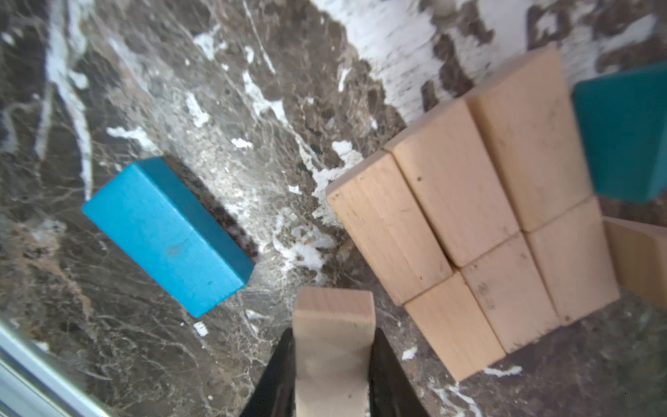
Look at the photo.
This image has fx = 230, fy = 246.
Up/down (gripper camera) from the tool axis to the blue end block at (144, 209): Up.
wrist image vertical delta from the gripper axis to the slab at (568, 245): 2.8 cm up.
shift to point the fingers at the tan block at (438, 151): 4.0 cm to the right; 6.7 cm up.
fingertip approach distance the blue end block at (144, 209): 1.6 cm.
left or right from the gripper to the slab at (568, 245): Right.
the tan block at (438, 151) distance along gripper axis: 2.5 cm.
